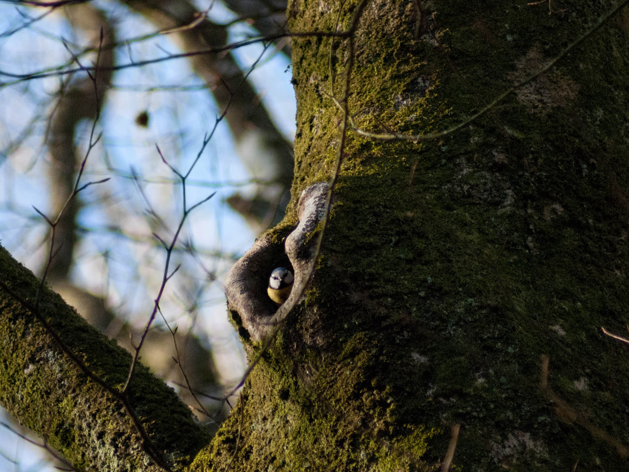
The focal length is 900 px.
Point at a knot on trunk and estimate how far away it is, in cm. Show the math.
Pixel: (269, 258)
Edges: (239, 332), (328, 184)
Span in the image = √((328 − 239)² + (332 − 184)²) = 173 px
Physical span ≈ 15.0 cm
Depth = focal length × physical span ÷ span in the image = 900 × 15.0 ÷ 173 = 78.0 cm
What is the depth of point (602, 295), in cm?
75.9
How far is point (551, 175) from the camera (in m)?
0.791
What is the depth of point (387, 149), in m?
0.827
